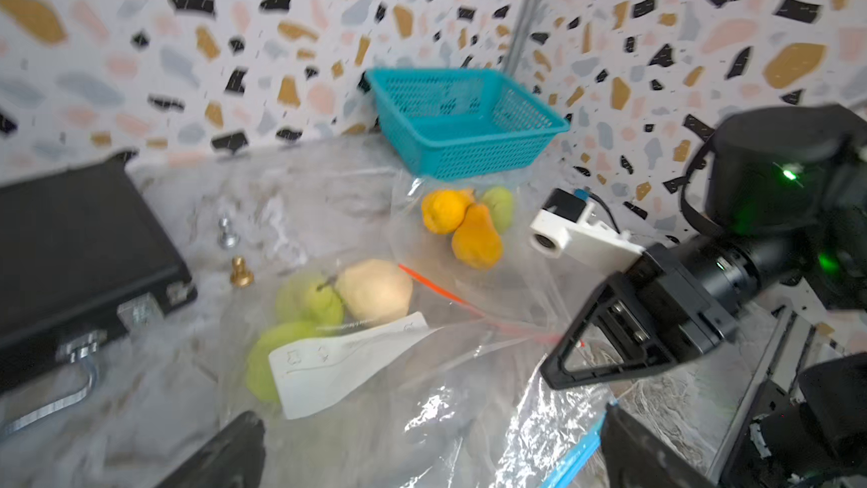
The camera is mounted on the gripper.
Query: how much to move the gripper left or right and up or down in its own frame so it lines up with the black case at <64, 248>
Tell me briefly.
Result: You'd move 34.5 cm left and 6.6 cm down.
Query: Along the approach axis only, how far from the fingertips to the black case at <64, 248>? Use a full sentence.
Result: The fingertips would come level with the black case at <64, 248> after a forward move of 21.5 cm.
